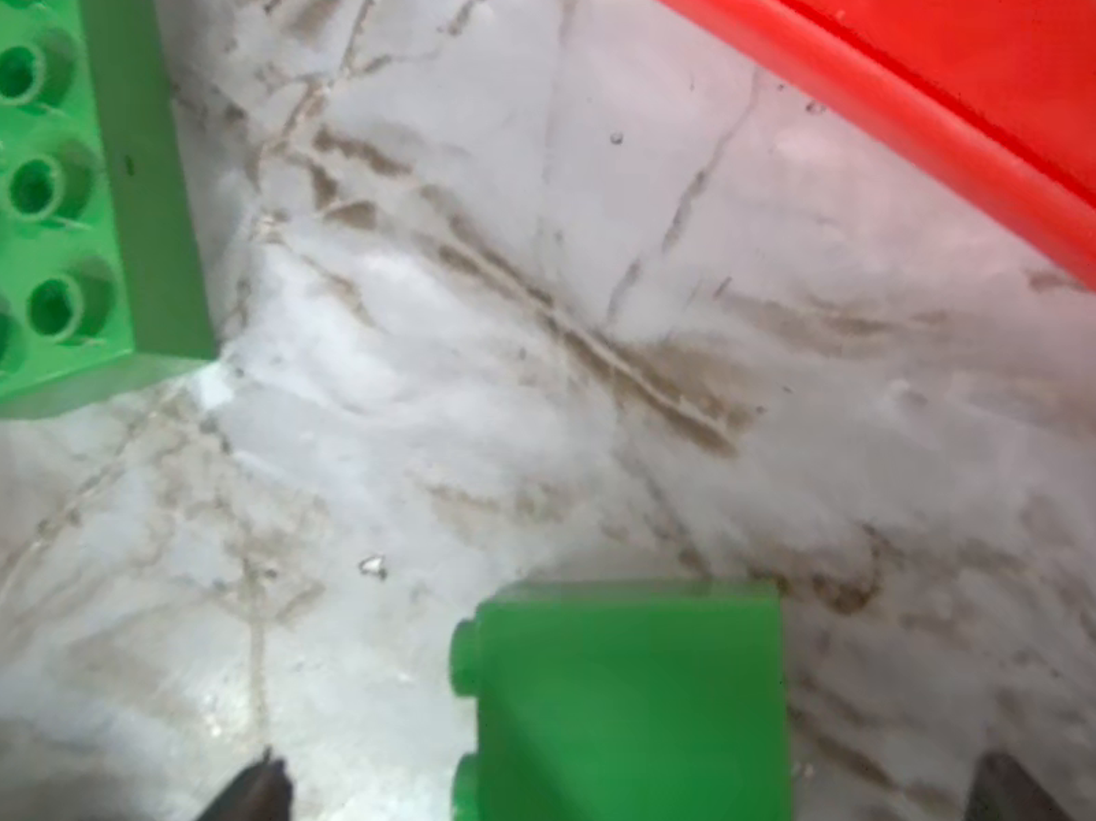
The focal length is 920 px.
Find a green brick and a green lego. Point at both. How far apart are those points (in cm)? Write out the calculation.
Green brick: pixel (33, 97), depth ~ 12.7 cm
Green lego: pixel (625, 782), depth ~ 11.1 cm
Offset in the image plane ~ 11.5 cm
Depth offset = 12.7 - 11.1 = 1.6 cm
Straight-line distance = sqrt(offset in the image plane**2 + depth offset**2) = sqrt(11.5**2 + 1.6**2) = 11.6 cm
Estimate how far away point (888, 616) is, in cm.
12.3
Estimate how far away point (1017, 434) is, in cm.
12.3
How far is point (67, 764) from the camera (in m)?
0.138
